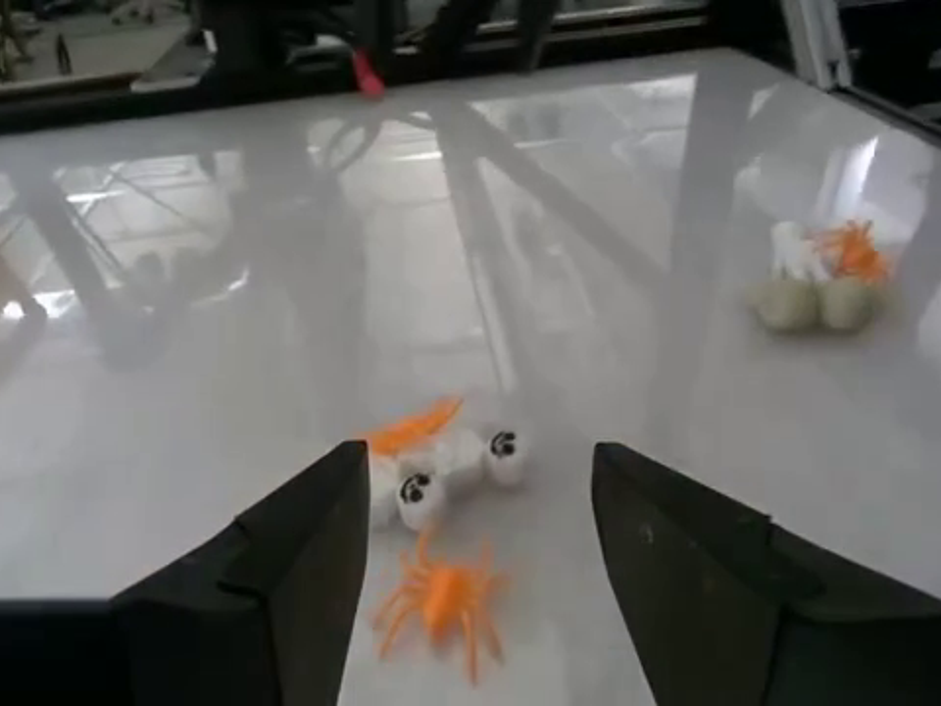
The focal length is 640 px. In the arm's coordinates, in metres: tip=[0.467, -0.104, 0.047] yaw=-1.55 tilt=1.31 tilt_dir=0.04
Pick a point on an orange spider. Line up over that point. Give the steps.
Orange spider: at (847, 246)
Spot straight below the gripper: (488, 624)
Error right in the image ≈ 0.131 m
Error up in the image ≈ 0.116 m
Image right, in the arm's axes = (cos(yaw), sin(yaw)) = (cos(-1.55), sin(-1.55)) = (0.021, -1.000)
Image up, in the arm's axes = (-sin(yaw), cos(yaw)) = (1.000, 0.021)
Move = error right × image right + error up × image up = 0.131 × (0.021, -1.000) + 0.116 × (1.000, 0.021) = (0.119, -0.129) m
New position = tip + move = (0.467, -0.104) + (0.119, -0.129) = (0.586, -0.233) m
Distance to move = √(0.119² + (-0.129)²) = 0.176 m
Lined up before moving (within 0.02 m)? 0.176 ≥ 0.02, so no
